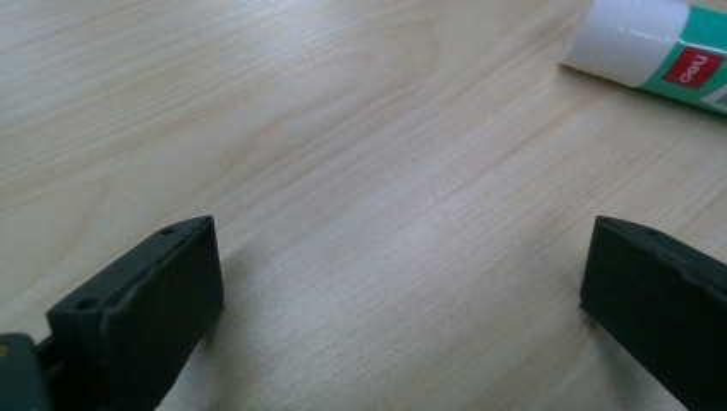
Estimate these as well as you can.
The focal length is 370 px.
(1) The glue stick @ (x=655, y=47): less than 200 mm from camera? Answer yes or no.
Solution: Yes
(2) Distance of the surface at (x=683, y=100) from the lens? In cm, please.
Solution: 12.3 cm
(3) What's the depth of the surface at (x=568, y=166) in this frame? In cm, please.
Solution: 11.9 cm
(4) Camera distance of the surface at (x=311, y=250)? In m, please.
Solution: 0.107 m
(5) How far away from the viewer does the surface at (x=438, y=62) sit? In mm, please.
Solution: 139 mm
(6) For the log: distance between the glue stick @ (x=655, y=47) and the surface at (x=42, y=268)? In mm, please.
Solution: 192 mm
